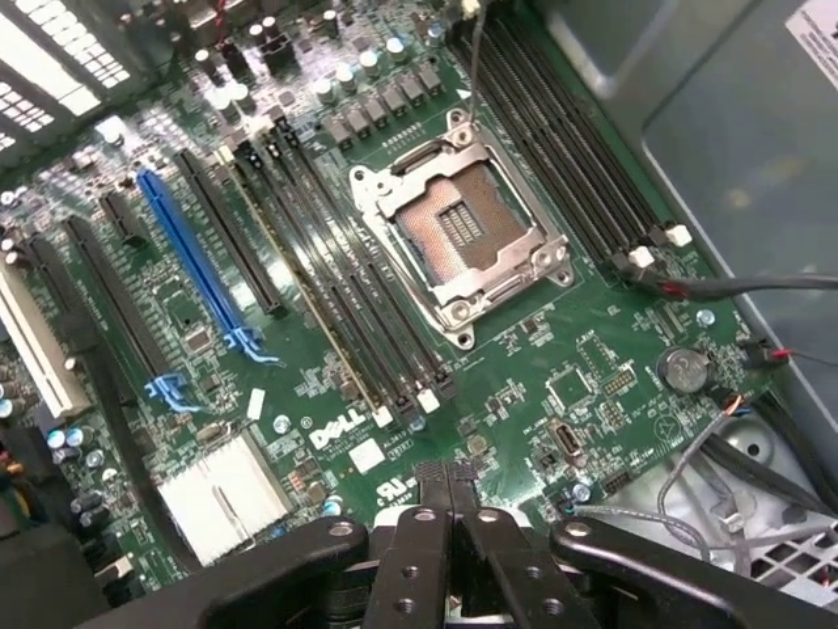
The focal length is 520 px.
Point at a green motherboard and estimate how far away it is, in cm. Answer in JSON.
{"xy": [557, 402], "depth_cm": 24.0}
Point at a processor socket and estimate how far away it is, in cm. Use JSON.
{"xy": [464, 229], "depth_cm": 24.7}
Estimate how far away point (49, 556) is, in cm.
19.8
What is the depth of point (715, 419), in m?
0.222
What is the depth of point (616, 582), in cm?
9.3
